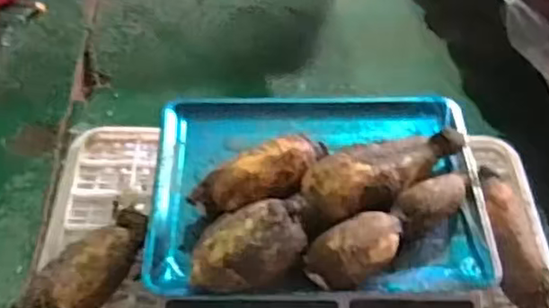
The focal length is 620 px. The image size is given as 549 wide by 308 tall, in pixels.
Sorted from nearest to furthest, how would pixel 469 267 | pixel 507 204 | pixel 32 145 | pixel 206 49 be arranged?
pixel 469 267, pixel 507 204, pixel 32 145, pixel 206 49

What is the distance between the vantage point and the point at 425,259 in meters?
0.61

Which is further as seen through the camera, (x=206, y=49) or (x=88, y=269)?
(x=206, y=49)

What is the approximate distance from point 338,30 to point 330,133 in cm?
82.6

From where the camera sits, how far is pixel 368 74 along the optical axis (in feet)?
4.44

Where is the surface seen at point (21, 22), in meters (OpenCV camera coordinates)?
(-0.580, -0.301, 1.437)

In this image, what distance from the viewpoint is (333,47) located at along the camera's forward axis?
1.44 m

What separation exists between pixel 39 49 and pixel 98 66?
0.487 ft

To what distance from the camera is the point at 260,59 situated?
4.671 ft

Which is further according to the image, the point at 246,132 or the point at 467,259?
the point at 246,132

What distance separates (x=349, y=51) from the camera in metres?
1.42

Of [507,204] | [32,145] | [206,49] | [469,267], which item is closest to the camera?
[469,267]

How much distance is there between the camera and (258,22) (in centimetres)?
151.5

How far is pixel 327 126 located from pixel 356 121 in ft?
0.11

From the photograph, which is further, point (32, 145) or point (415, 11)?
point (415, 11)

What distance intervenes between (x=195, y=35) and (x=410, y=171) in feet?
3.10

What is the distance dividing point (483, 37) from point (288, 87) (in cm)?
43.3

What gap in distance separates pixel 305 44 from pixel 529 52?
20.21 inches

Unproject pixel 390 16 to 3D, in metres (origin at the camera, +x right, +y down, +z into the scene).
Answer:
(0.285, -0.338, 1.511)

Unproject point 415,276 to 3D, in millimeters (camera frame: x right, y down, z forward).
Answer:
(136, 117, 592)

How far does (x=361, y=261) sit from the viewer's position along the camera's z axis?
545mm

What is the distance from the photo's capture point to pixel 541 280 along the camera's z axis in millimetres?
657

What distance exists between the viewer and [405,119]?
28.18 inches
